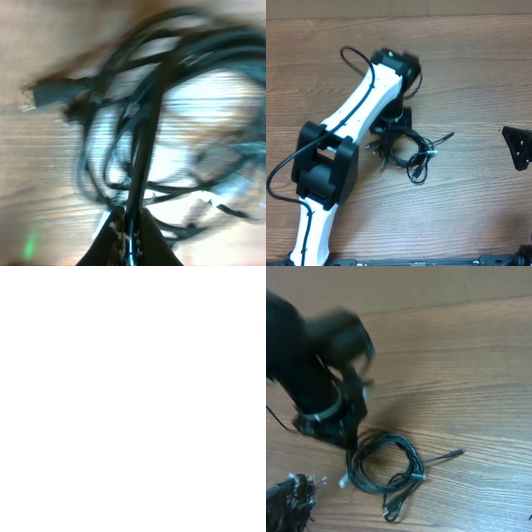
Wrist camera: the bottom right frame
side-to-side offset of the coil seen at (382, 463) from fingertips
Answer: 9.6cm to the left.
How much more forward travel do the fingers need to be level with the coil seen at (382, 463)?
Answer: About 32.2cm.
